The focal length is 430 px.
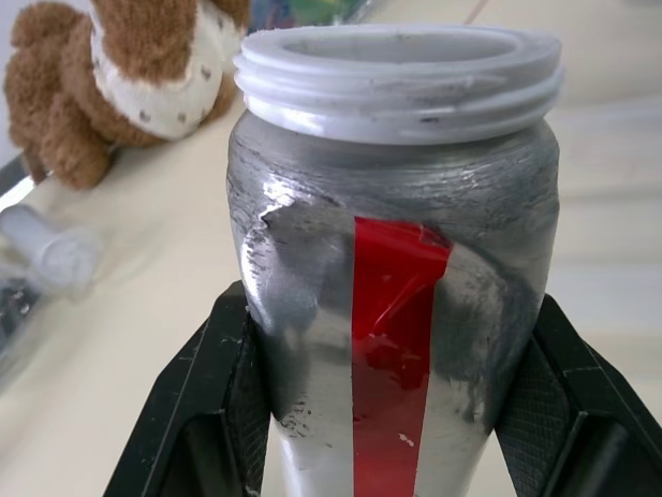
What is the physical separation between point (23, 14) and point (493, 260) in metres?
0.462

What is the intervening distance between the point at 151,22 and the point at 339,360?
0.319 m

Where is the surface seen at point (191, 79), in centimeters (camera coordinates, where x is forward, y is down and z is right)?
(33.5, -13.4, -11.0)

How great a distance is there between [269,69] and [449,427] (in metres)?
0.061

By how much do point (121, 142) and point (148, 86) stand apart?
0.065 metres

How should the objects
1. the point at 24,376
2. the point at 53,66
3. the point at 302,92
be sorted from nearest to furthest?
the point at 302,92, the point at 24,376, the point at 53,66

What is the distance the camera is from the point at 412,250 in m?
0.054

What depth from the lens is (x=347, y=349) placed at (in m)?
0.061

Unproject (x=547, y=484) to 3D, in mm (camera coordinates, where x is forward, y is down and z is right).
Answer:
(63, 36, 33)

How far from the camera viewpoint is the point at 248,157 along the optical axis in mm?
61

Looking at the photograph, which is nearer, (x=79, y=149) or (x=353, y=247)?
(x=353, y=247)

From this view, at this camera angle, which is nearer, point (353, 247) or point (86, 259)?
point (353, 247)

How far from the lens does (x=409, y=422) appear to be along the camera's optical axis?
0.067 m

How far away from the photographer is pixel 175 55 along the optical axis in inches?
12.41

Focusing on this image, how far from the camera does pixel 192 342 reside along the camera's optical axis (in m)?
0.068

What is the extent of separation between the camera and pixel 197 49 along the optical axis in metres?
0.325

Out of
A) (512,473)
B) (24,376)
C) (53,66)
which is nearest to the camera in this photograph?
(512,473)

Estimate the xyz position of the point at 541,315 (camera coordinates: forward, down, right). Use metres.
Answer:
(0.071, 0.011, 0.035)

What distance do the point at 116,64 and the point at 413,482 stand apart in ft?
1.127

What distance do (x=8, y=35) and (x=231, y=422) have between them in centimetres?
52.2

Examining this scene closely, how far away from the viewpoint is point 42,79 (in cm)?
35.6

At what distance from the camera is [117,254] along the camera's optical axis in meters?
0.304
